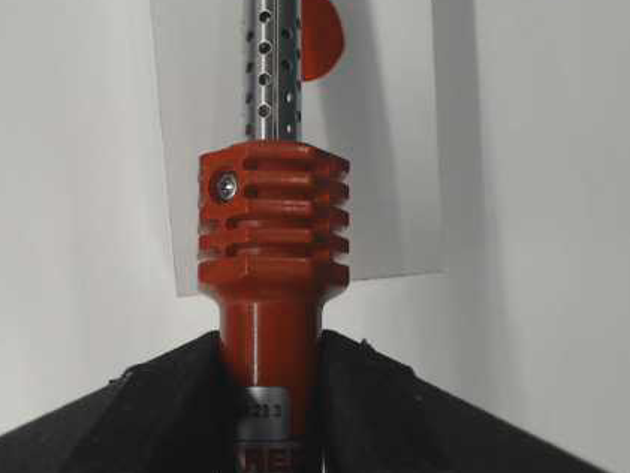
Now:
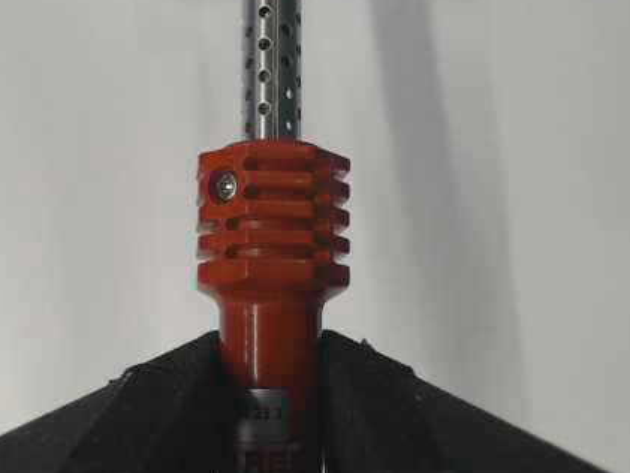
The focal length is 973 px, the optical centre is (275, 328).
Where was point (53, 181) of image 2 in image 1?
hidden
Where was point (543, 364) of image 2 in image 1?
out of view
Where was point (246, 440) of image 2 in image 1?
moved
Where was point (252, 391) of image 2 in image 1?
moved
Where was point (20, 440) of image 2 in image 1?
on the gripper
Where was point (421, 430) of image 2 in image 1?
on the gripper
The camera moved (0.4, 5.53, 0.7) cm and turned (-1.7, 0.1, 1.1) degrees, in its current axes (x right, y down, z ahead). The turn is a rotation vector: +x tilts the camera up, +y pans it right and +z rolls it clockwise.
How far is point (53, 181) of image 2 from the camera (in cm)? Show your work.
Same point in image 1: hidden, so can't triangulate
Depth ~ 21.1 cm
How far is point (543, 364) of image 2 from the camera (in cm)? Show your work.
Same point in image 1: out of view, so can't triangulate
Depth ~ 22.7 cm
